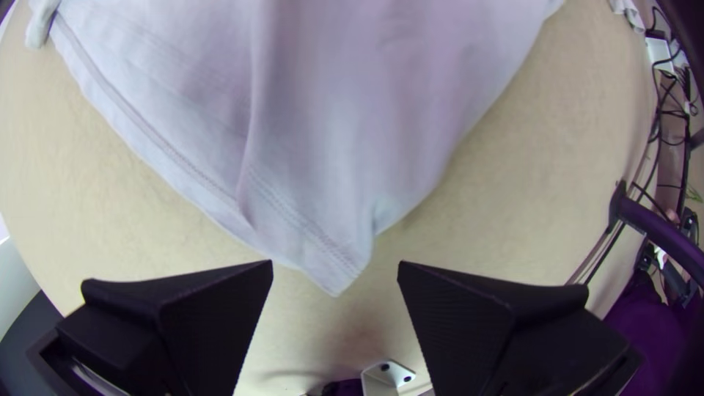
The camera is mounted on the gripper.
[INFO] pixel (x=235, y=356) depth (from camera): 2.9 in
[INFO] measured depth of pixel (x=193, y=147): 4.1 in
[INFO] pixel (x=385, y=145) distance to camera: 4.4 in
